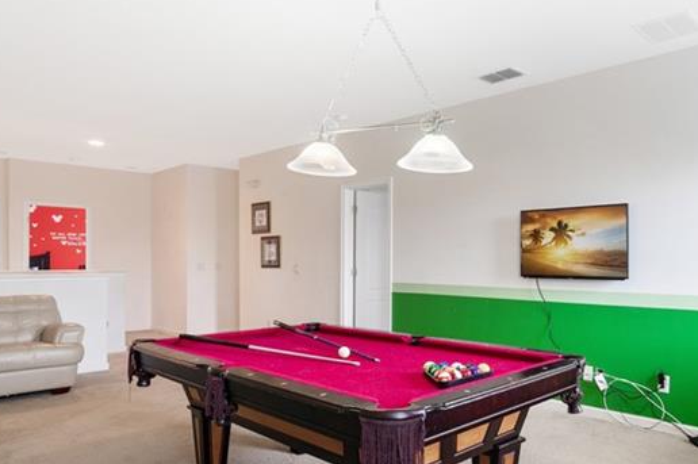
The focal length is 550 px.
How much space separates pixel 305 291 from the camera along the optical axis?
689 cm

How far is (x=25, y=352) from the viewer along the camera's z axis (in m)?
5.32

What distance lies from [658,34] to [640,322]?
199 centimetres

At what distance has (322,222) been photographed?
21.8ft

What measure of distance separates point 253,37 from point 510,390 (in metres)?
2.95

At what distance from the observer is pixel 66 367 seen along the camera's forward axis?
5469 mm

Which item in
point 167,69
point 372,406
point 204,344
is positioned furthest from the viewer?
point 167,69

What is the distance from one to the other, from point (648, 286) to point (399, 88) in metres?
2.66

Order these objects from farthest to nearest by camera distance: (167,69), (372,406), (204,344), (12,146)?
(12,146)
(167,69)
(204,344)
(372,406)

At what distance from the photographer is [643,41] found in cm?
336

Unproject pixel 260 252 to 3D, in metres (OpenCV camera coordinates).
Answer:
(-1.06, 0.29, 7.79)

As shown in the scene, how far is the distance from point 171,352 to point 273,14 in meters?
2.03

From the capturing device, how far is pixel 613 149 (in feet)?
12.5

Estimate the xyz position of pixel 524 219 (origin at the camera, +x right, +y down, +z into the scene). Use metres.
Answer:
(1.49, -0.10, 4.39)

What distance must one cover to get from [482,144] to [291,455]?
301 centimetres

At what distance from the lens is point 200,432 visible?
3.19 m

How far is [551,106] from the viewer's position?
14.1 ft

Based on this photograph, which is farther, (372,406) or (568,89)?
(568,89)

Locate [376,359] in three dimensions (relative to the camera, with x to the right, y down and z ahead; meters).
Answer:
(0.17, 0.64, 2.75)

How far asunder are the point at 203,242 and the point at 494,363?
695cm

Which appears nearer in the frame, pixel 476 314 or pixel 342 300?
pixel 476 314

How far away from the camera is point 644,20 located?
3.08 metres

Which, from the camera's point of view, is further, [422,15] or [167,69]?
[167,69]
